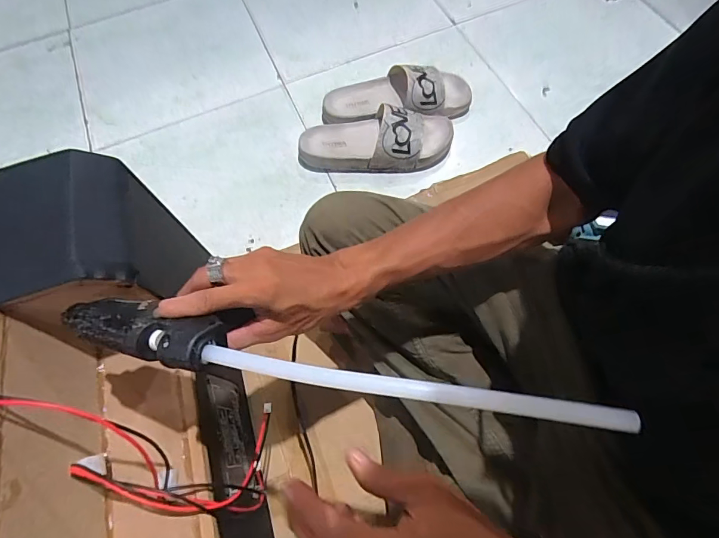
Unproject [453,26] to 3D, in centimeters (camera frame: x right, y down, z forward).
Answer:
(21.4, -55.3, 93.7)

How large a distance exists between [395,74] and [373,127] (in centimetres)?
13.7

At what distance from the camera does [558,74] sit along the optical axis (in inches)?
33.04

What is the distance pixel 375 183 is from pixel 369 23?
0.460 meters

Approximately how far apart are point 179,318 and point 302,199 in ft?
1.607

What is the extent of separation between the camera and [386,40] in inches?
36.57

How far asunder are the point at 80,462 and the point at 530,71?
0.967 metres

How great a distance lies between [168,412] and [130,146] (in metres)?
0.643

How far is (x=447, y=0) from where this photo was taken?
97.8 cm

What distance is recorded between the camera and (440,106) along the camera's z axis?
79.0cm

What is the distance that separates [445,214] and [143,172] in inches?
26.52

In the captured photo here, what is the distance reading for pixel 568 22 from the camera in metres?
0.933

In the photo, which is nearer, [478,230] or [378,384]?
[378,384]

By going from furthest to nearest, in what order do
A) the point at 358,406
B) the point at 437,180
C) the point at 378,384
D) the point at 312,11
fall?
the point at 312,11 → the point at 437,180 → the point at 358,406 → the point at 378,384

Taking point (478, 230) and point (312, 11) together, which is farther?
point (312, 11)

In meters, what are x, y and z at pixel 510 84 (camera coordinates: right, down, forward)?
(0.310, -0.378, 0.841)

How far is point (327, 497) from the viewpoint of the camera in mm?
557

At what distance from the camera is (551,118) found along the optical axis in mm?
812

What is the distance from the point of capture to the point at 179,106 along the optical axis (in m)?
0.891

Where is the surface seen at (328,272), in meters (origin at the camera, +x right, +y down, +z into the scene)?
(-0.027, 0.003, 0.369)

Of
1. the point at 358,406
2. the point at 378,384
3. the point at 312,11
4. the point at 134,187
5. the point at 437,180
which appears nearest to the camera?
the point at 378,384

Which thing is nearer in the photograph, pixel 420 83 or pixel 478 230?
pixel 478 230

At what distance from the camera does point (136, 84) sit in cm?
92.7
